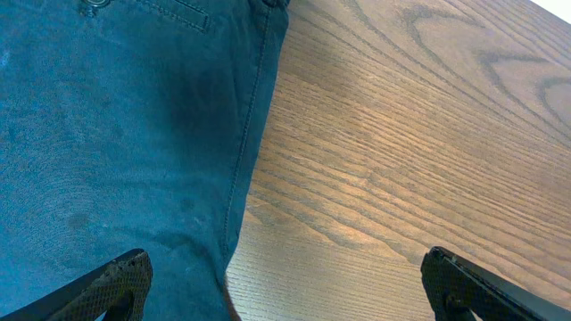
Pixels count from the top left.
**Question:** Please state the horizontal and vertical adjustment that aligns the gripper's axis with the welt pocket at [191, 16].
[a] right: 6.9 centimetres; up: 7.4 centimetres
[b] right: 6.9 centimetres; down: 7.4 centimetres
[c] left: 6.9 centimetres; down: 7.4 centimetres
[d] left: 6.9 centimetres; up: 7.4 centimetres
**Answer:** d

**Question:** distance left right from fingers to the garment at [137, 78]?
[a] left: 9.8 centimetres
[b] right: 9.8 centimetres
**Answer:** a

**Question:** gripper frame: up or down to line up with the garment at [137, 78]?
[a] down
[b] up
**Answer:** b

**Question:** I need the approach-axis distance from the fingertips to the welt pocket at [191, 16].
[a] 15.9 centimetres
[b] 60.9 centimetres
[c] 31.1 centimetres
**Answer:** a

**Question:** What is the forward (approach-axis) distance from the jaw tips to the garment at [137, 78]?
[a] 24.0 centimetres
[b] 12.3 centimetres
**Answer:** b

